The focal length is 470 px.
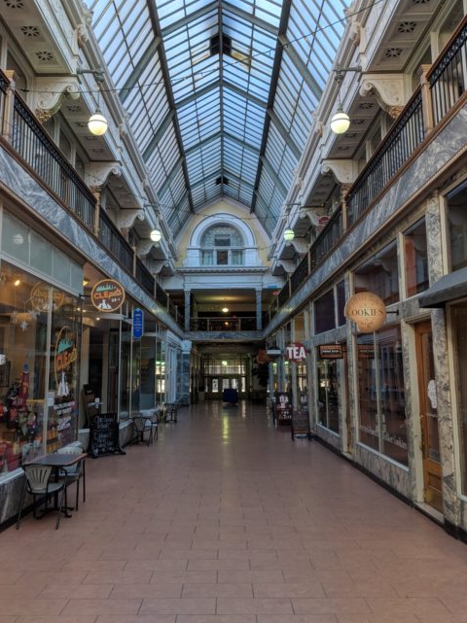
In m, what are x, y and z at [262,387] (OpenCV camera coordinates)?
(2.26, 5.98, 37.38)

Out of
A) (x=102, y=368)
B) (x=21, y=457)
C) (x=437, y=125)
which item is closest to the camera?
(x=437, y=125)

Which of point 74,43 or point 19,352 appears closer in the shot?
point 19,352

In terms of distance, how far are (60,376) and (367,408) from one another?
5879 mm

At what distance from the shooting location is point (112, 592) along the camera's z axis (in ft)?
13.4

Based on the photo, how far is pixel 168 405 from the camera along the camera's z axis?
1978 cm

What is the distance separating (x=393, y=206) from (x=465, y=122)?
231cm

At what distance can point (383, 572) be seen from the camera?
449 cm

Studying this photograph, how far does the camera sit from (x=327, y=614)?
12.1 feet

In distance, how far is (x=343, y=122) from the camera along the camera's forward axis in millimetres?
8439

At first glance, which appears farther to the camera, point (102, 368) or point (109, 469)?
point (102, 368)

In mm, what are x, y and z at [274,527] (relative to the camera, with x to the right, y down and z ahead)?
(514, 2689, 5912)

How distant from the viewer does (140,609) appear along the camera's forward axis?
148 inches

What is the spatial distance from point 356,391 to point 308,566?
5646 millimetres

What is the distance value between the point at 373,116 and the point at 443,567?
28.6 ft

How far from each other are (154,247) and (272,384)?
994cm

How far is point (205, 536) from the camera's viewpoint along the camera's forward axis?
5.54 metres

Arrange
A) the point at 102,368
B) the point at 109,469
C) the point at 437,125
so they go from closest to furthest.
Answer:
the point at 437,125 < the point at 109,469 < the point at 102,368

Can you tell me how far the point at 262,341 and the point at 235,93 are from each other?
16.0 m

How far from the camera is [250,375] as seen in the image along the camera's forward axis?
1486 inches

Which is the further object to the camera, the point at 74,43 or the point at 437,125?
the point at 74,43

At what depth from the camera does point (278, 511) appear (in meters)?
6.61

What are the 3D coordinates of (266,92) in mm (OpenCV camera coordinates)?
(1309, -8805, 19056)
